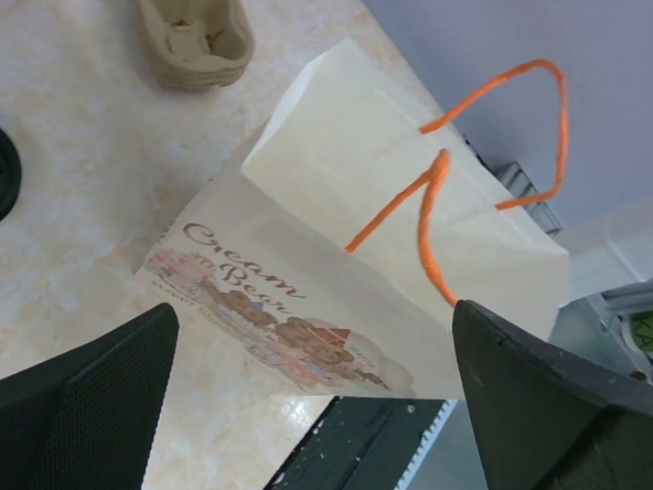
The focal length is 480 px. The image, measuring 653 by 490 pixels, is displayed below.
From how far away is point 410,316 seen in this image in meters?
0.257

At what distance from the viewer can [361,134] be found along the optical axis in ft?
1.041

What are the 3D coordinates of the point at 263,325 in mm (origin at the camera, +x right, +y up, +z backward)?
(-49, -62, -368)

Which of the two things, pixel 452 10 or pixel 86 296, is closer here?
pixel 86 296

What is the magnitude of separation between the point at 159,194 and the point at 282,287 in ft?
0.758

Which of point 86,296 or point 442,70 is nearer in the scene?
point 86,296

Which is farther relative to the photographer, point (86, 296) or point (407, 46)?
point (407, 46)

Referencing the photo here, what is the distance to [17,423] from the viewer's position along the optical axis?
0.221 ft

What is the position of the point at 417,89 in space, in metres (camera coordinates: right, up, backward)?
(0.135, 0.231, -0.717)

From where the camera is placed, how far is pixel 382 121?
0.991 feet

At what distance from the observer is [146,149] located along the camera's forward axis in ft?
1.547

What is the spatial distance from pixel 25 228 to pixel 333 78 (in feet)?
0.986

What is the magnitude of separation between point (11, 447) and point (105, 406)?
30mm

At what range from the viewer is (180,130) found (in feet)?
1.628

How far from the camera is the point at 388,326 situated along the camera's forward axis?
10.90 inches

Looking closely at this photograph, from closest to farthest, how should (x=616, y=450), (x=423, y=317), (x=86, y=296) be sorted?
(x=616, y=450), (x=423, y=317), (x=86, y=296)

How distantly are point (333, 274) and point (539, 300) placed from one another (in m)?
0.153

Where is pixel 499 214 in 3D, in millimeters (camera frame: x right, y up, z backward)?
(116, 20, -323)

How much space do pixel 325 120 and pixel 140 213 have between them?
23.6 cm

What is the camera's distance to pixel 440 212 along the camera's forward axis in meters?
0.342

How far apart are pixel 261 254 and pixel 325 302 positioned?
5.0 centimetres

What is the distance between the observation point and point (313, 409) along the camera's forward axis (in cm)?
49.5

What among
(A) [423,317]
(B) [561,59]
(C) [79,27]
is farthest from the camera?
(B) [561,59]
